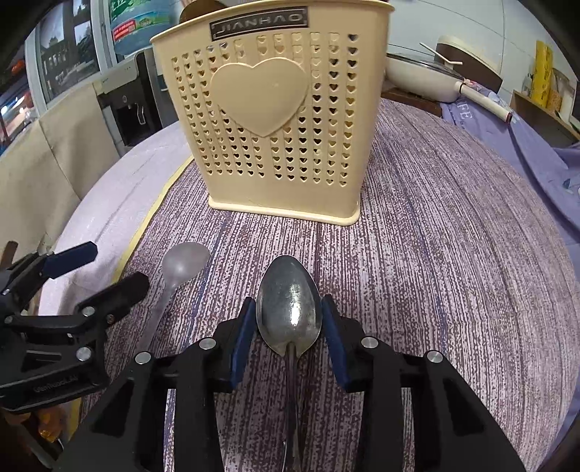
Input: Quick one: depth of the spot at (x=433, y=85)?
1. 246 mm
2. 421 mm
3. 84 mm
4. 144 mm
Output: 2. 421 mm
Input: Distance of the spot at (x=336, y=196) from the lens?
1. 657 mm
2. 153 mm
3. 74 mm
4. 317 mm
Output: 2. 153 mm
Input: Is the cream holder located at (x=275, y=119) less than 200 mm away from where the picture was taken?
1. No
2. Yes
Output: 2. Yes
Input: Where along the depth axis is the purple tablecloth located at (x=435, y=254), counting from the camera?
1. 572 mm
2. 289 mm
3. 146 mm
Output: 3. 146 mm
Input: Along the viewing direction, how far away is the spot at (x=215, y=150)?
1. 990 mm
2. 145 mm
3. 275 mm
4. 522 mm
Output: 2. 145 mm
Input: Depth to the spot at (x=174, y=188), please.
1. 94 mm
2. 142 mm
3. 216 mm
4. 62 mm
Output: 3. 216 mm
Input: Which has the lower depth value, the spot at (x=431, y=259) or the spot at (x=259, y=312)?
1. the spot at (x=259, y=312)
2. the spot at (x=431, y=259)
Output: 1. the spot at (x=259, y=312)
